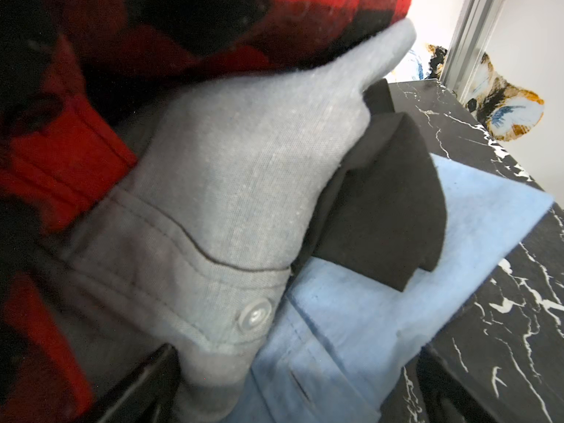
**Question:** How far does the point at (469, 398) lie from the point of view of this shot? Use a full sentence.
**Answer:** From where the picture was taken, the point at (469, 398) is about 6.1 cm away.

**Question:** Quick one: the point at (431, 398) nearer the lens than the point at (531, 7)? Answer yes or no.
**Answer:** yes

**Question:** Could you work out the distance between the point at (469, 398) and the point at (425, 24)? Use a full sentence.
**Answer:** The vector from the point at (469, 398) to the point at (425, 24) has a length of 45.6 cm.

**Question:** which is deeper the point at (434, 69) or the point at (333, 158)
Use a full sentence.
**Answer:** Ranking the point at (434, 69) and the point at (333, 158) by depth, the farther comes out as the point at (434, 69).

